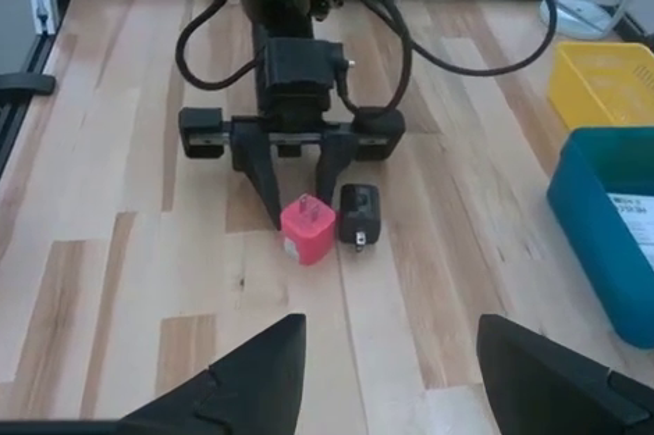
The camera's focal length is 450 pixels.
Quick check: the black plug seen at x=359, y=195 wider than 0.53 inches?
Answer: Yes
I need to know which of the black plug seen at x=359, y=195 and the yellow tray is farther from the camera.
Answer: Checking the black plug seen at x=359, y=195 against the yellow tray, the farther from the camera turns out to be the yellow tray.
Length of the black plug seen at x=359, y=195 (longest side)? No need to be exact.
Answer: Tip to tip, the black plug seen at x=359, y=195 measures about 2 inches.
